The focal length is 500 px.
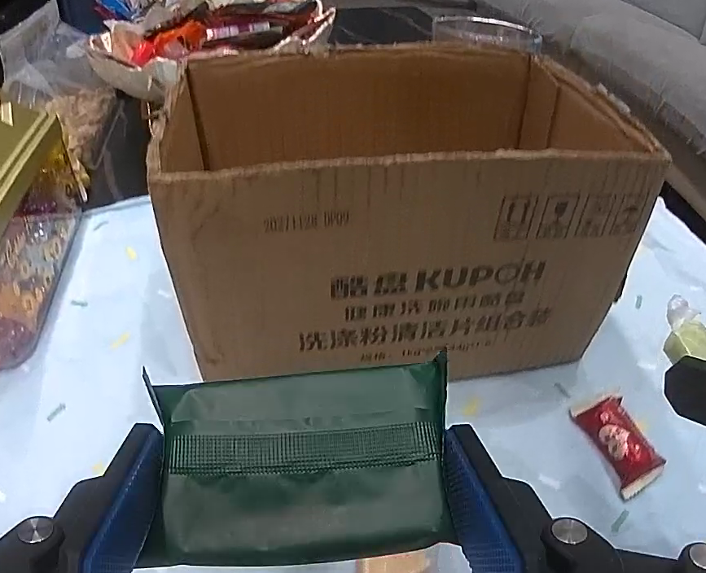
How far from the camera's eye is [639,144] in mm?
220

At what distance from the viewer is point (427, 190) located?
18.8cm

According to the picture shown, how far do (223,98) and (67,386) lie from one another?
209mm

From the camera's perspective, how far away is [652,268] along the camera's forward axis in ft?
1.208

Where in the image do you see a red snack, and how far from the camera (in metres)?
(617, 443), 0.242 metres

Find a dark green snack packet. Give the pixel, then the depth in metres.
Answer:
(300,468), 0.105 metres

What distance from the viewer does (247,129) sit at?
0.306m

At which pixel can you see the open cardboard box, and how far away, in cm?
(405, 273), 21.7 cm

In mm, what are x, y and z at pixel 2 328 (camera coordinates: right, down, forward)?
(-233, 27, 273)

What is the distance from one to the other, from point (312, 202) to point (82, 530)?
0.139m

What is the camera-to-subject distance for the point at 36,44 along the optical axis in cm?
44.1

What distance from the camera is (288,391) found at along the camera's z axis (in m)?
0.117

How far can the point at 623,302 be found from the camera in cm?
34.0

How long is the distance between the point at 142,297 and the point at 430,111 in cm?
23.9

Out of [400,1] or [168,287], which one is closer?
[168,287]

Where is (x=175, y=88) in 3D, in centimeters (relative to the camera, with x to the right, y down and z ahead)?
(-9.3, -10.7, 24.1)

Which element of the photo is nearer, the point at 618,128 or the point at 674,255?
the point at 618,128

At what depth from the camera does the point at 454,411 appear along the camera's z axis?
0.902 feet

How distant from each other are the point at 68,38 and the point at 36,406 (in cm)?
49.8

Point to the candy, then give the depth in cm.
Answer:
[690, 342], 13.1 cm

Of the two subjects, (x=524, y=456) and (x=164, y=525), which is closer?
(x=164, y=525)
